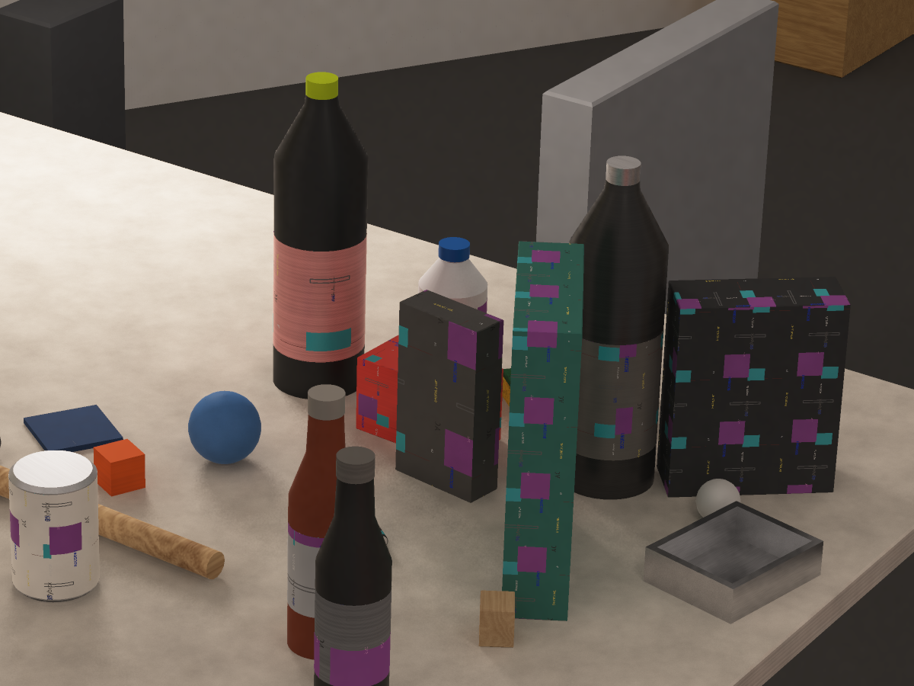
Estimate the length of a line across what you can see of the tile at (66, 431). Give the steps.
True span ≈ 7.4 cm
Edges: (34, 437), (111, 423)
Span in pixels = √((111 - 34)² + (437 - 423)²) = 78 px
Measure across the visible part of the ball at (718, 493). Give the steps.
True span ≈ 3.6 cm
Edges: (696, 503), (734, 487)
Span in pixels = √((734 - 696)² + (503 - 487)²) = 41 px
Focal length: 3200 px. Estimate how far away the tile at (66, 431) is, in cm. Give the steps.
Depth = focal length · true span / span in pixels = 3200 · 7.4 / 78 = 303.6 cm
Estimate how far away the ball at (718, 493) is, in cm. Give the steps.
Depth = focal length · true span / span in pixels = 3200 · 3.6 / 41 = 281.0 cm
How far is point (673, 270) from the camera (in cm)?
428.2
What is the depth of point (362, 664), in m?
2.51
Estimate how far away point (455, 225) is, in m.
5.22
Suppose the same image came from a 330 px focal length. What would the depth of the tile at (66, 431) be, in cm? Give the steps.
Depth = focal length · true span / span in pixels = 330 · 7.4 / 78 = 31.3 cm
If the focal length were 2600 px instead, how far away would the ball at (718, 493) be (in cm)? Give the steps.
Depth = focal length · true span / span in pixels = 2600 · 3.6 / 41 = 228.3 cm
